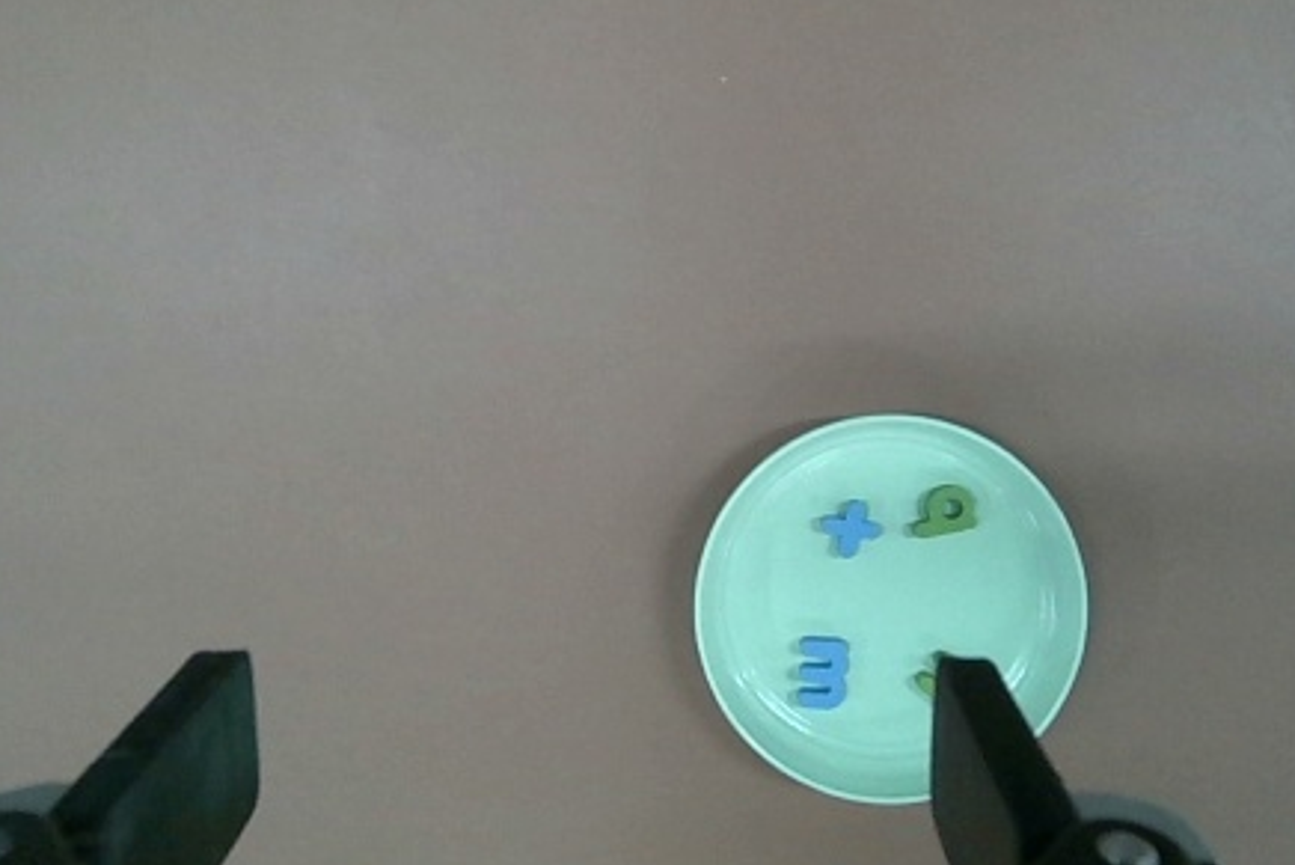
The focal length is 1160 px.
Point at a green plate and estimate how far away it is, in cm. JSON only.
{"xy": [824, 607], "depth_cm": 61.0}
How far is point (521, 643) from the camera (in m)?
0.617
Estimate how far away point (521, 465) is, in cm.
61.7
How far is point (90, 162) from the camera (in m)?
0.620
